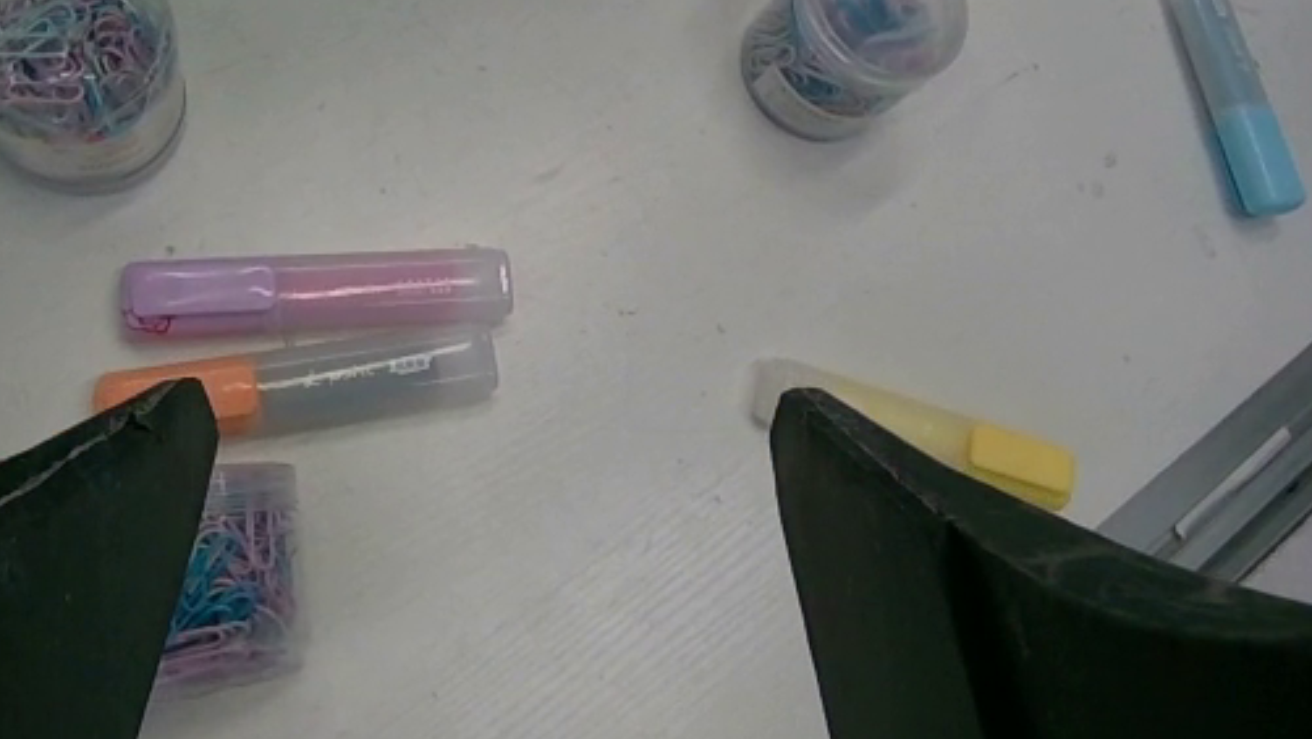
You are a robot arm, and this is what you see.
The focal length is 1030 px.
If a finger tracing straight across the picture must touch the pink highlighter at (436, 284) before the yellow highlighter at (1006, 459), does it start from the left or right? Left.
If a reach ended at the pink highlighter at (436, 284) instead of the yellow highlighter at (1006, 459), which way must the arm go to fix it, right or left? Right.
